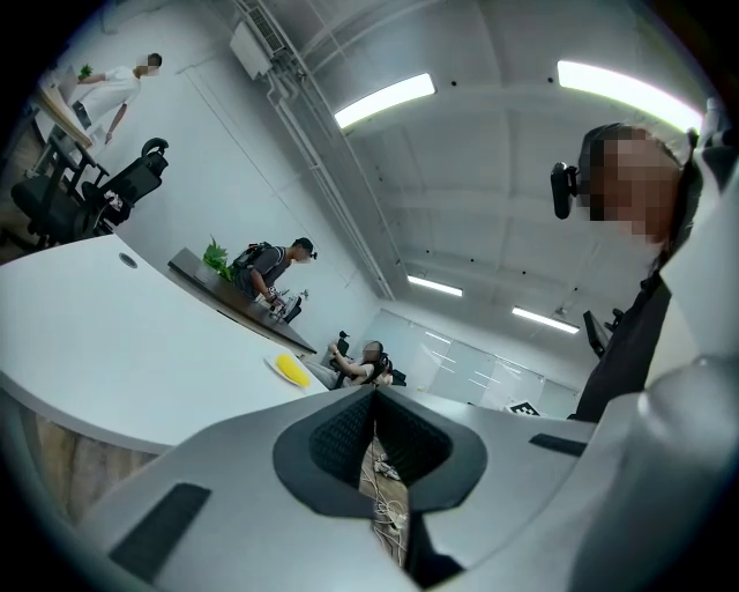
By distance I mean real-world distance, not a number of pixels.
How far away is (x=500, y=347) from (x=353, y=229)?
13.290ft

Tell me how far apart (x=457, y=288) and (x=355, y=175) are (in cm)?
300.1

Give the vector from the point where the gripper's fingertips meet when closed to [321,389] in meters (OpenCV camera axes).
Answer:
(-0.222, 0.334, 0.559)

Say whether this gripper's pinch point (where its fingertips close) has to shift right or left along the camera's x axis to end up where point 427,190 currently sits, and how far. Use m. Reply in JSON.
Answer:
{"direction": "right", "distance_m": 1.025}

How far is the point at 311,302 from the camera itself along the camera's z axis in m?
3.631

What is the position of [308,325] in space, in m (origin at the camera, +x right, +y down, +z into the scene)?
(-1.409, 0.634, 3.713)

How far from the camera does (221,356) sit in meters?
0.352

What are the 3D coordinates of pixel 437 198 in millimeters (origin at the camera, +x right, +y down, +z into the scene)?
(1190, -1820, 2859)

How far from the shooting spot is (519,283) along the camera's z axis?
2856mm

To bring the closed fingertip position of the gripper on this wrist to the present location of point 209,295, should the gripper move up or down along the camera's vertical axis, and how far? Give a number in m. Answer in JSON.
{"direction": "up", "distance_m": 0.062}

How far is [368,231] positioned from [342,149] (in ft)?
6.179

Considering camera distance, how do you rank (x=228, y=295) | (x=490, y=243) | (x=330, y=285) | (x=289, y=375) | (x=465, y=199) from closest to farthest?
(x=289, y=375)
(x=228, y=295)
(x=465, y=199)
(x=490, y=243)
(x=330, y=285)

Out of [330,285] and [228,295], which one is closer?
[228,295]

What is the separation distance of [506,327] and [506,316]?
0.302m

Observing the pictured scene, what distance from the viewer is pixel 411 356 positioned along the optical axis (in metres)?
4.036

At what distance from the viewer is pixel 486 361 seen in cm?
330.4

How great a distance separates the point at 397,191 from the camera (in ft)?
10.653

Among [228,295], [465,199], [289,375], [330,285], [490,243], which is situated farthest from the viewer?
[330,285]

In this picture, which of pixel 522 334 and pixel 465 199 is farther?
pixel 522 334

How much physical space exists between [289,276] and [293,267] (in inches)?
7.79

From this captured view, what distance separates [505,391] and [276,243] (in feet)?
17.386

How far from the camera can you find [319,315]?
3.876m

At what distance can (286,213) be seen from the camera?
276.2cm

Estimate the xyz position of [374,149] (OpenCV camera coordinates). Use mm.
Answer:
(42, -2751, 2690)

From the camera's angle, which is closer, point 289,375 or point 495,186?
point 289,375

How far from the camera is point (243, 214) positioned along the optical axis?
87.44 inches

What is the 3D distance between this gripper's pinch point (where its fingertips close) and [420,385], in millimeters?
4138
